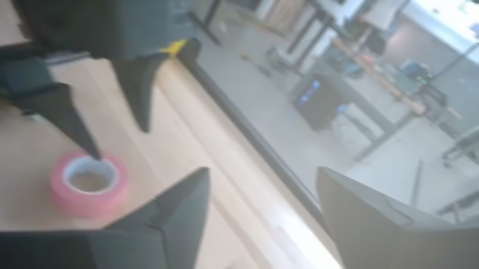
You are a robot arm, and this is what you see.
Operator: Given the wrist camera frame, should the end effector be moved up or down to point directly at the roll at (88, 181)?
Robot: down
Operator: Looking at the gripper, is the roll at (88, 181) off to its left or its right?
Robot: left
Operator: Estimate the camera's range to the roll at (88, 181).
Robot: 9 inches
